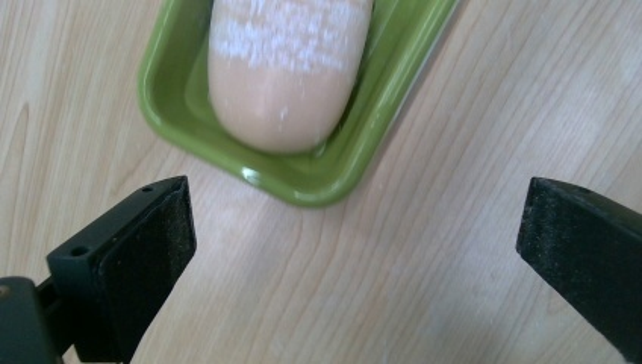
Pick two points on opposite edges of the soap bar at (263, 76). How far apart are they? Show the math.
Physical span ≈ 5.3 cm
Edge pixels: (209, 76), (355, 76)
Apparent span = 355 − 209 = 146 px
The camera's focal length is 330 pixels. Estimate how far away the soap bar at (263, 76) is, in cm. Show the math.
Depth = focal length × physical span ÷ apparent span = 330 × 5.3 ÷ 146 = 12.0 cm
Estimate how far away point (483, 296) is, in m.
0.162
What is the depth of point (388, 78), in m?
0.113
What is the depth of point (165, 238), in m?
0.078
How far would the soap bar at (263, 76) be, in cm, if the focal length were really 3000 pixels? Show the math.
Depth = focal length × physical span ÷ apparent span = 3000 × 5.3 ÷ 146 = 108.9 cm
